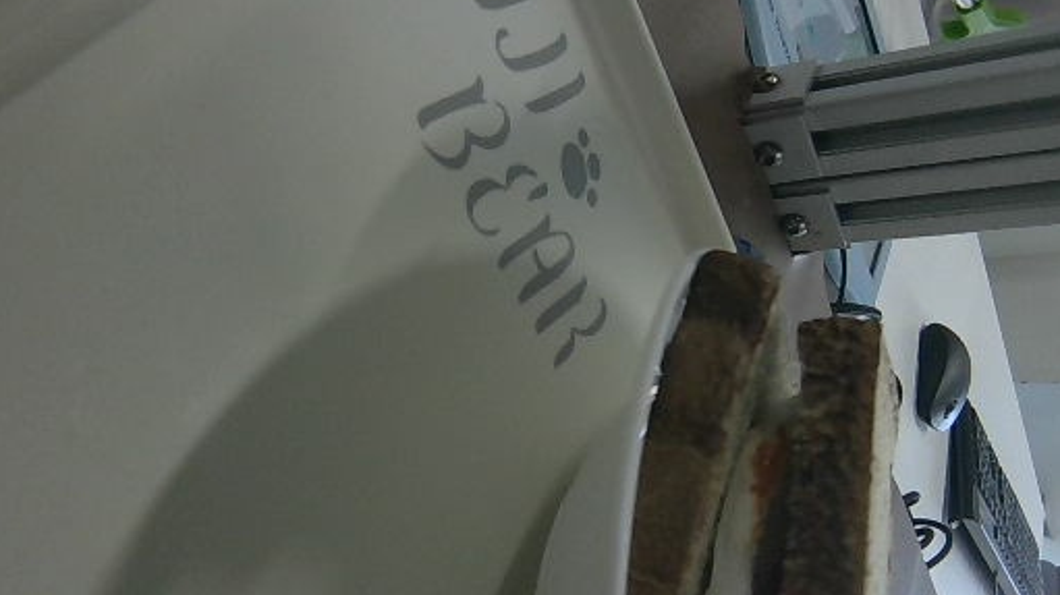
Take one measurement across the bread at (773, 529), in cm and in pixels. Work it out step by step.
Physical size: about 4.7 cm
Endpoints: (633, 522), (884, 535)
Size in the image = sqrt((884 - 633)^2 + (535 - 522)^2) = 251 px
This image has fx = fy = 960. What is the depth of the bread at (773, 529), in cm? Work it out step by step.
Depth = focal length * physical size / size in the image = 960 * 4.7 / 251 = 18.0 cm
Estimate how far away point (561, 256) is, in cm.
24.8
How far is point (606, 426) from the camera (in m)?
0.26
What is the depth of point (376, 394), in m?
0.19
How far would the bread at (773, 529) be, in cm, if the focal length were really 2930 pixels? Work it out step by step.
Depth = focal length * physical size / size in the image = 2930 * 4.7 / 251 = 54.9 cm
